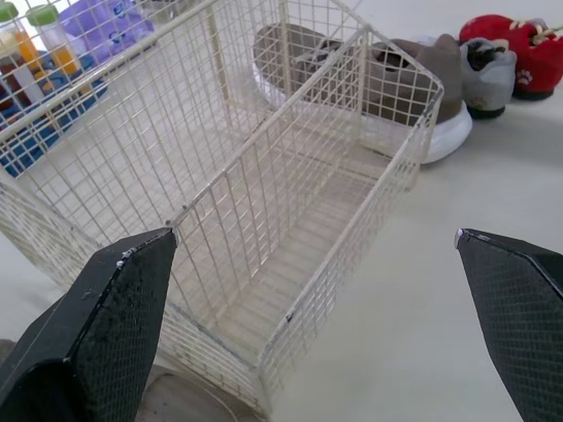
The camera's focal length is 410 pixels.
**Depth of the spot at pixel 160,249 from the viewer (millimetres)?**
90 millimetres

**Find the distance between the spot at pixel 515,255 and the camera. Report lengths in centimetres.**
7.8 centimetres

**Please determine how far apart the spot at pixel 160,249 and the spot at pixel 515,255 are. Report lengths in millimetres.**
74 millimetres

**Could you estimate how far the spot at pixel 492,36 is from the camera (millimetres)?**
473 millimetres

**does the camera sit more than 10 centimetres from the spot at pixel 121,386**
No

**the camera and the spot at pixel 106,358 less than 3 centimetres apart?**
No

